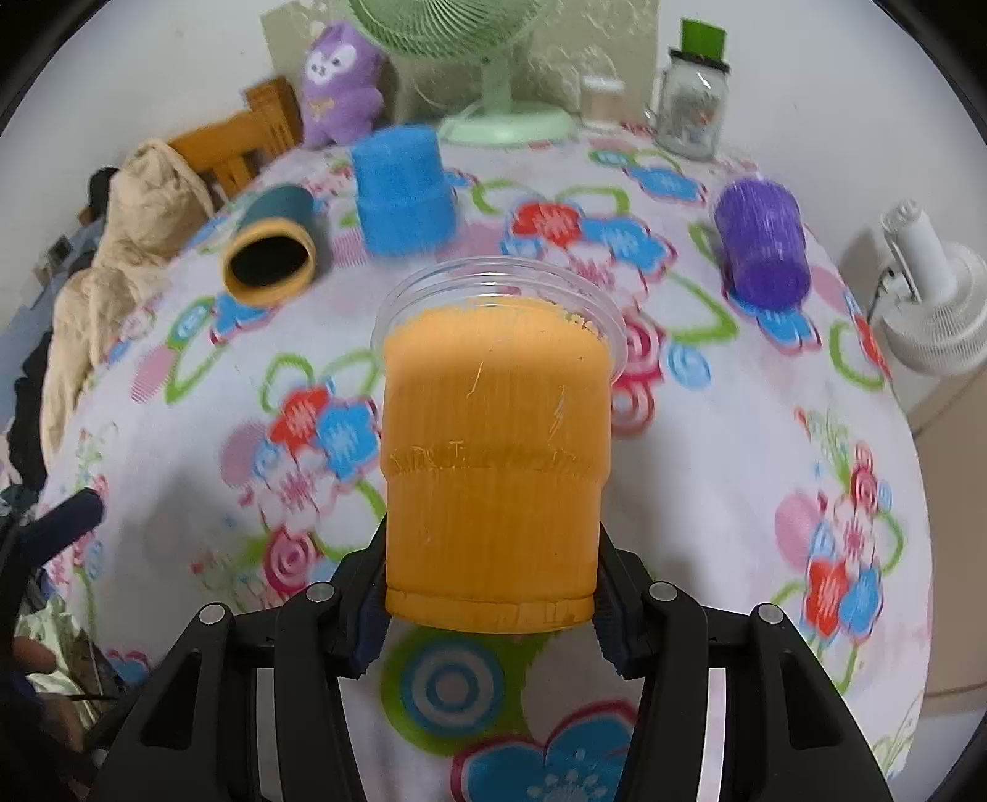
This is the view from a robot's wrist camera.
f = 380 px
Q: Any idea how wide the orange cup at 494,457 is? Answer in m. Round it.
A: Roughly 0.05m
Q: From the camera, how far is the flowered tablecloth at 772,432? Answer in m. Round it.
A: Roughly 0.15m
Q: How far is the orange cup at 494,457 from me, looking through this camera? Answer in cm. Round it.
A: Roughly 7cm
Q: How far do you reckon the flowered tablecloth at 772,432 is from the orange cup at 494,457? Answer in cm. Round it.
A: Roughly 16cm
